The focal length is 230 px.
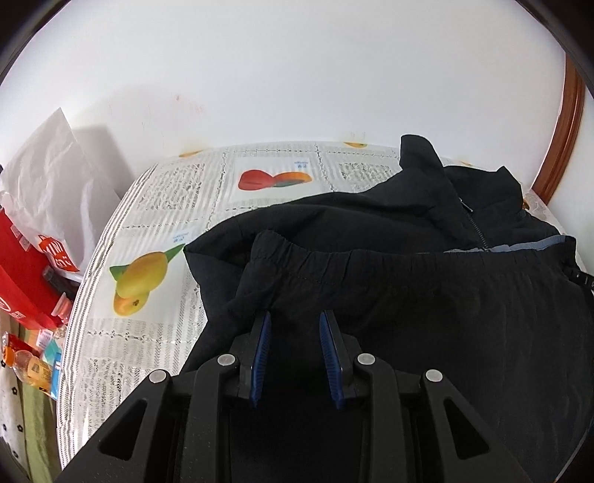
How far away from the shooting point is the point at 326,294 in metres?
0.130

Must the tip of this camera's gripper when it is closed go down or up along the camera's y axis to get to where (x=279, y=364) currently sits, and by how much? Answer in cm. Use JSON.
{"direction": "down", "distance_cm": 2.2}

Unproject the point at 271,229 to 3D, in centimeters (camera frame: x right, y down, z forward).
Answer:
(-1.4, -1.7, 14.5)

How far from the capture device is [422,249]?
0.173 metres

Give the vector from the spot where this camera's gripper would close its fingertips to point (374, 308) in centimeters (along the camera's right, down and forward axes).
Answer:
(5.0, -0.4, 0.3)

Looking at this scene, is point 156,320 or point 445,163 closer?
point 156,320

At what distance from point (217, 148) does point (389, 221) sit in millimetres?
262

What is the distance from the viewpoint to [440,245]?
0.178 meters

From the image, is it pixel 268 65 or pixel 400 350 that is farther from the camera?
pixel 268 65

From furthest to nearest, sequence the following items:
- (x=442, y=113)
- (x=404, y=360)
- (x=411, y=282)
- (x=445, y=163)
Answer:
(x=445, y=163) > (x=442, y=113) > (x=411, y=282) > (x=404, y=360)

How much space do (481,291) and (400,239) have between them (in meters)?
0.088

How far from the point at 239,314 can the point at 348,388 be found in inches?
2.47

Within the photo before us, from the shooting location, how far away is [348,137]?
12.17 inches

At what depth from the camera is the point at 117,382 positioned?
0.358 feet

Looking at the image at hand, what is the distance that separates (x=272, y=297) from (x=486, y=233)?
0.254 meters

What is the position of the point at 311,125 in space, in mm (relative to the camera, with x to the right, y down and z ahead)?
(26, -190, 292)

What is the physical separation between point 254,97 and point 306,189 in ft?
0.520

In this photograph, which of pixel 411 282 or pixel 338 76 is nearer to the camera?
pixel 411 282

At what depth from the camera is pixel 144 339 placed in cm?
13.2

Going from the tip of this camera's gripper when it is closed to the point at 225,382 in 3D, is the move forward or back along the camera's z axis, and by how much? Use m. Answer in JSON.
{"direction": "back", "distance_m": 0.063}

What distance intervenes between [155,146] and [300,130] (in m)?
0.227

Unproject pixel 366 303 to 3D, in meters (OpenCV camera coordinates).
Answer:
(0.045, 0.028, 0.133)

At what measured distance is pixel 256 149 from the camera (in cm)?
29.4

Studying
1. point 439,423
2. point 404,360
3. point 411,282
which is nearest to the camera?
point 439,423

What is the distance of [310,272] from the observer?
0.130 metres

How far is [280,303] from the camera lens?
125mm

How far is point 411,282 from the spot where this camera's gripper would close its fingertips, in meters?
0.083
